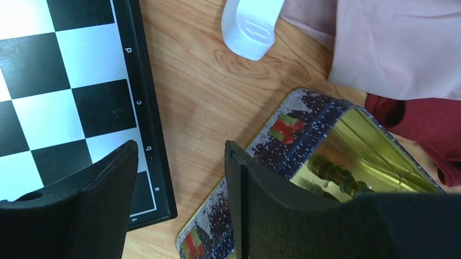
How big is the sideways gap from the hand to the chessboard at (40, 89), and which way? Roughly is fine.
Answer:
8 centimetres left
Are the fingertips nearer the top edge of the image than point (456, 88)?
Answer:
no
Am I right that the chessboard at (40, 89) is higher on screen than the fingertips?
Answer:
yes
